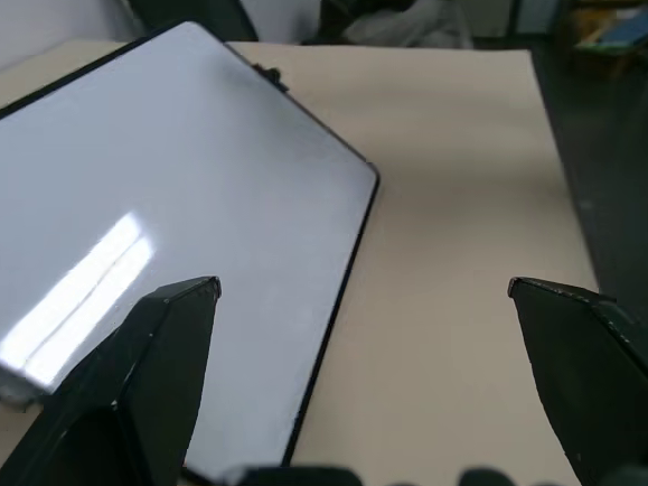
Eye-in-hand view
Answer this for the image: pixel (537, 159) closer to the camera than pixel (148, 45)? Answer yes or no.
No.

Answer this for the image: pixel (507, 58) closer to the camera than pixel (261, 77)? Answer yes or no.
No.

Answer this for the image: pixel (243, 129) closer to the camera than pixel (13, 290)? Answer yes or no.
No.

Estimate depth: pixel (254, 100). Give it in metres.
0.330

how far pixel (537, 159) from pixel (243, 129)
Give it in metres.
0.264

